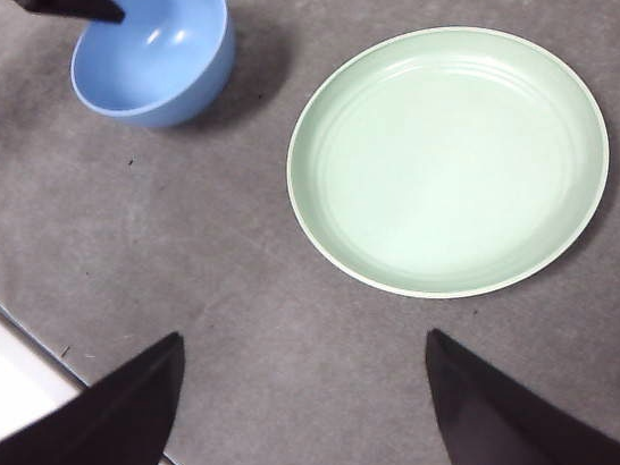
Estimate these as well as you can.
### Give an estimate of the distance between the surface at (x=497, y=98) and the surface at (x=608, y=204). Report lengths in cm.
10.1 centimetres

### How far would I have to move to get from the surface at (x=288, y=189) to the blue bowl at (x=153, y=50) in a straight line? Report lengths in cm.
21.2 centimetres

### Distance of the green plate at (x=449, y=159) relative to the surface at (x=241, y=14)? Report lengths in cm.
24.6 centimetres

